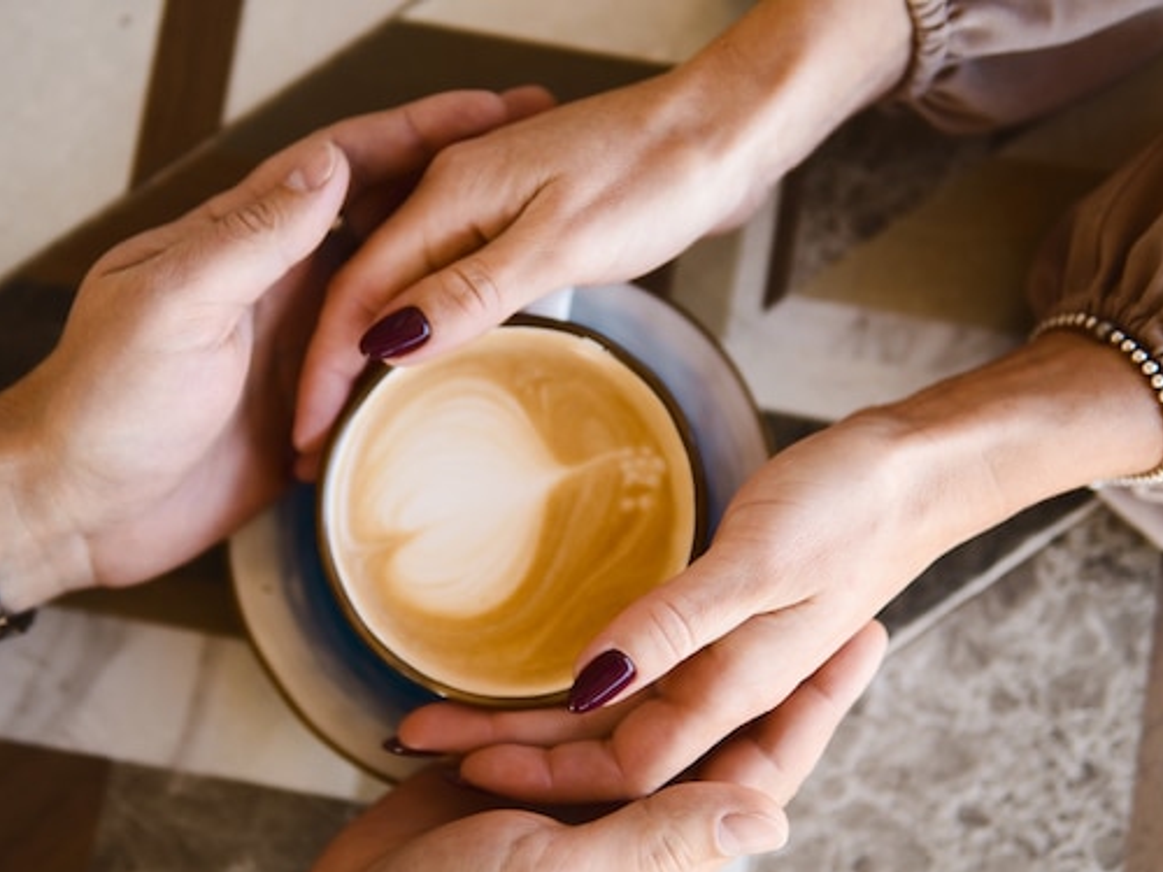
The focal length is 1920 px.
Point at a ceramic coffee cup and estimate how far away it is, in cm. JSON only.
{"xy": [508, 508], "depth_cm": 51.0}
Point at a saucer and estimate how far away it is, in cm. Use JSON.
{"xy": [322, 624], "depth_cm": 52.6}
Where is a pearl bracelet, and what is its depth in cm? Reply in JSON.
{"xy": [1154, 384], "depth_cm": 49.3}
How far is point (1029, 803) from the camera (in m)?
0.553
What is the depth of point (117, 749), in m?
0.554
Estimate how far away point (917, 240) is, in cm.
57.1
